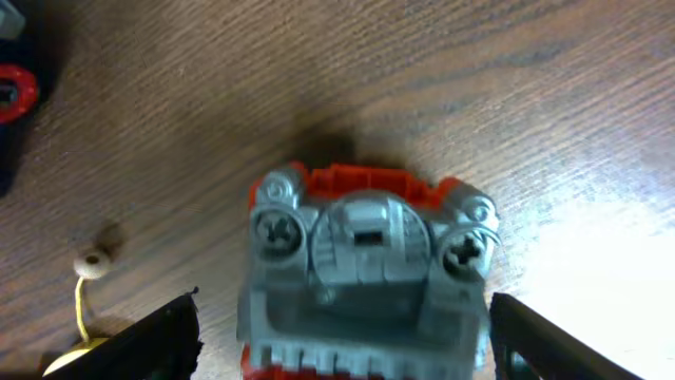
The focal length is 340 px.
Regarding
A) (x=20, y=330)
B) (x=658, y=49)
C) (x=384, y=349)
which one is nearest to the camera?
(x=384, y=349)

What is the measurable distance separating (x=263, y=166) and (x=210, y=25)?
0.05 m

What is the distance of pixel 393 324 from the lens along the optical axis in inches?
2.91

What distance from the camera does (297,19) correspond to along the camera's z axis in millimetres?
119

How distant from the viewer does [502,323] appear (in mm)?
88

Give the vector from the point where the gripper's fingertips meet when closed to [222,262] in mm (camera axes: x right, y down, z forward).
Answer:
(-45, -5, 42)

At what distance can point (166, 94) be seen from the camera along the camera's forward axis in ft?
0.41

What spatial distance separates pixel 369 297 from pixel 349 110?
0.07 metres

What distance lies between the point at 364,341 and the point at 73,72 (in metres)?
0.14

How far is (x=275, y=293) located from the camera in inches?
2.89

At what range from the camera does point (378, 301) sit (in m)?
0.07

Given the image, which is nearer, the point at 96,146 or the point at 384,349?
the point at 384,349

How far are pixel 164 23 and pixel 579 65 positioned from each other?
0.480 ft

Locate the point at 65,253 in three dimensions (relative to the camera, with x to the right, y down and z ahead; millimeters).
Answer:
(-112, 27, 141)

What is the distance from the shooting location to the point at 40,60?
0.13 m

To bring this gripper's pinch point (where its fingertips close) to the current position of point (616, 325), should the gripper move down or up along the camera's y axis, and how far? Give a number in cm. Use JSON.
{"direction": "down", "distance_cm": 1.9}

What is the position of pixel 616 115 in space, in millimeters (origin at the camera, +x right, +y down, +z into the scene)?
(99, -26, 118)

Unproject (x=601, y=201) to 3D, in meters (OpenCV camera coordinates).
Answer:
(0.098, 0.004, 0.124)

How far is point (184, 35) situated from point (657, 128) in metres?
0.17

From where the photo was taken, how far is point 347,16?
0.12 metres

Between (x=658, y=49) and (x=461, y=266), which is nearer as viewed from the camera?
(x=461, y=266)

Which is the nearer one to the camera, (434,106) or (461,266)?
(461,266)

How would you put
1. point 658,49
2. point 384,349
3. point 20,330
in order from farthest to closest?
point 20,330
point 658,49
point 384,349

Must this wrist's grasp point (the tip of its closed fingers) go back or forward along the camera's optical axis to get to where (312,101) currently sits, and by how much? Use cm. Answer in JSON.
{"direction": "forward", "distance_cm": 2.9}

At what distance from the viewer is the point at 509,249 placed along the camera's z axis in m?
0.13

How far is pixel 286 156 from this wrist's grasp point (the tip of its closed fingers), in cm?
6.0
